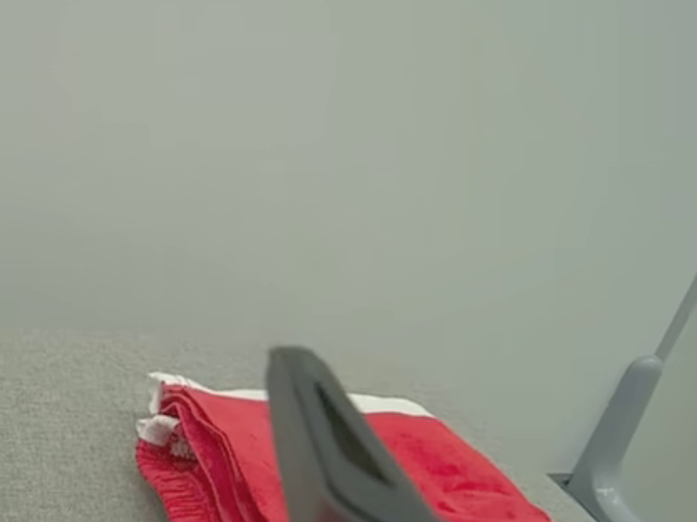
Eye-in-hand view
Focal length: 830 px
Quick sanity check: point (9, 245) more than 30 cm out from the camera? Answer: yes
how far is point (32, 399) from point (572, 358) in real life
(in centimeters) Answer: about 74.4 cm
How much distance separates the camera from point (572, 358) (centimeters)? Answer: about 100.8 cm
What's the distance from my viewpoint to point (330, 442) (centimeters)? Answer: about 9.3 cm
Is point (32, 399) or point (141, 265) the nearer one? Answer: point (32, 399)
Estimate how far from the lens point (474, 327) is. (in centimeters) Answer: about 93.7 cm
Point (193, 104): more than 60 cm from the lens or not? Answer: yes
